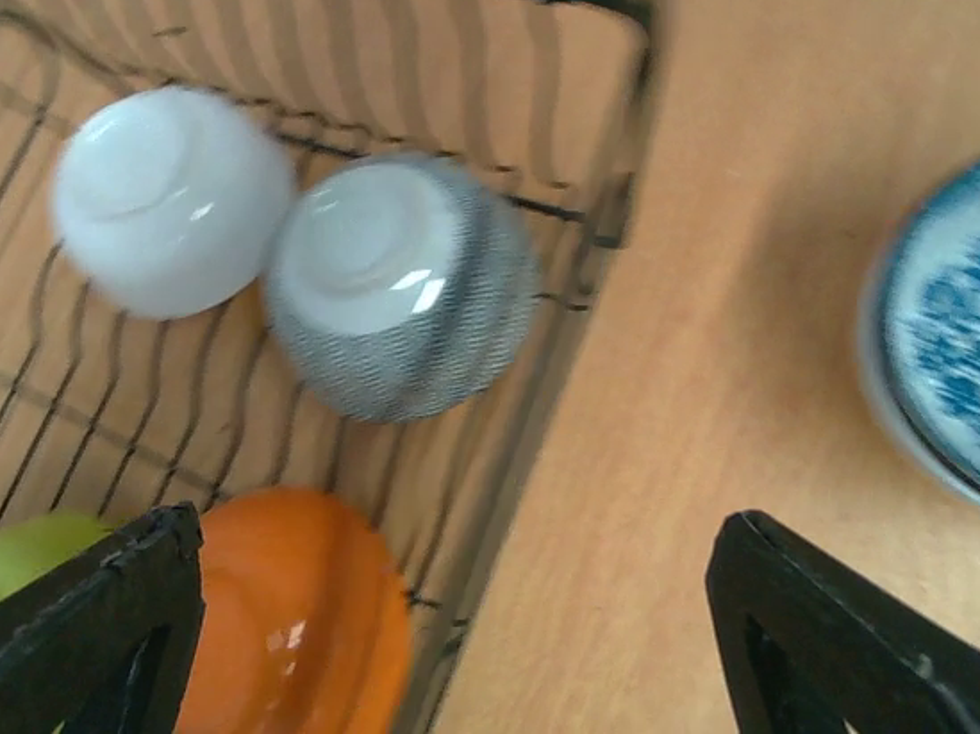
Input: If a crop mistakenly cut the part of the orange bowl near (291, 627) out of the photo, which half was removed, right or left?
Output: left
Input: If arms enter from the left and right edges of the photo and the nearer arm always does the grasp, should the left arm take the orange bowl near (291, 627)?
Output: yes
